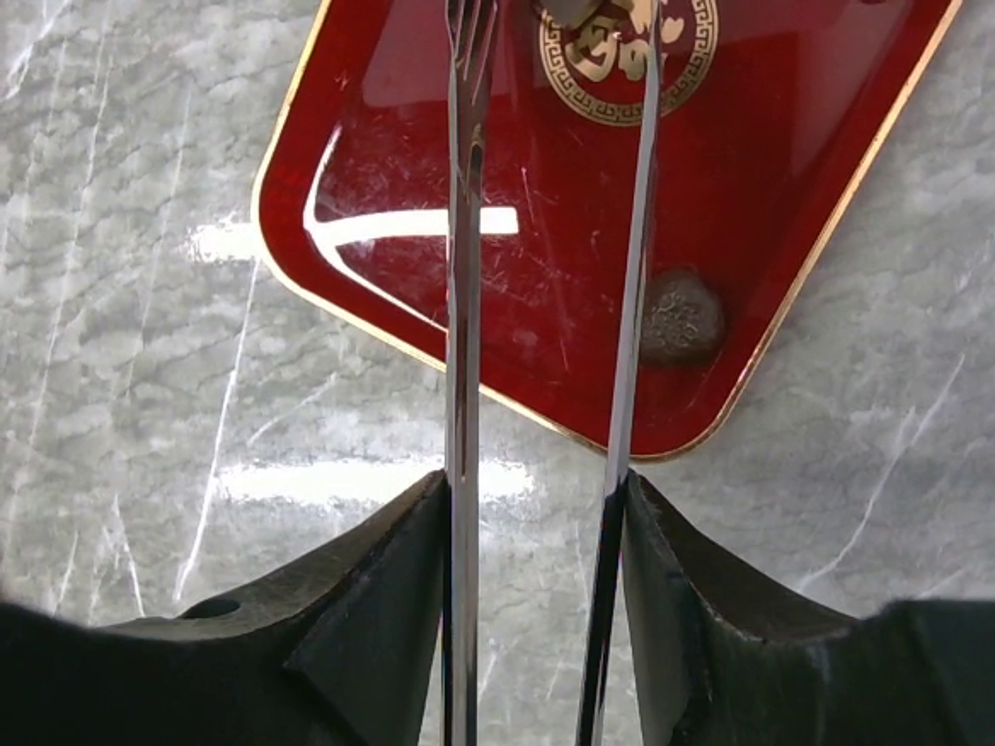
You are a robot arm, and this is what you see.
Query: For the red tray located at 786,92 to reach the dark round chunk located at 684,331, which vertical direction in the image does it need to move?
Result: Down.
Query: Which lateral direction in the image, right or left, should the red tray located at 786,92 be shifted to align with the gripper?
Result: Left.
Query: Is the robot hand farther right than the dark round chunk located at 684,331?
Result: No.
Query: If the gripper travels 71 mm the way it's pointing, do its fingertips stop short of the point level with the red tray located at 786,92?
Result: Yes.
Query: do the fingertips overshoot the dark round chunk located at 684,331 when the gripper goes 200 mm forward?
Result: Yes.
